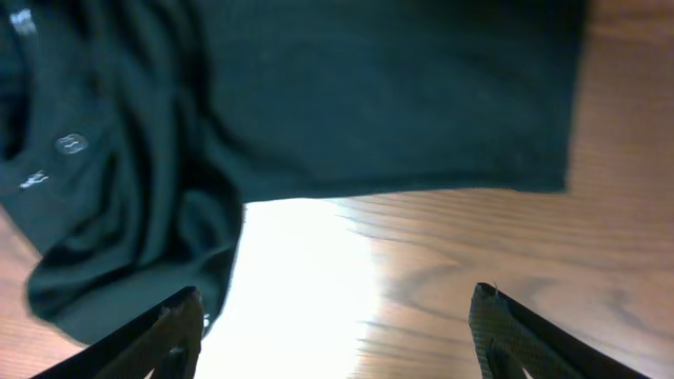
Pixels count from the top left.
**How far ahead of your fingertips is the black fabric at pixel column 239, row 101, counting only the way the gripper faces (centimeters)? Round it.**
About 17 centimeters.

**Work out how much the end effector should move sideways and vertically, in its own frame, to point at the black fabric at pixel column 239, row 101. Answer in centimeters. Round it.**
7 centimeters left; 3 centimeters up.

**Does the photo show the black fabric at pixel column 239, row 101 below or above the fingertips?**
Above.

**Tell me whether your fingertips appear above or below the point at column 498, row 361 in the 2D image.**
Above.

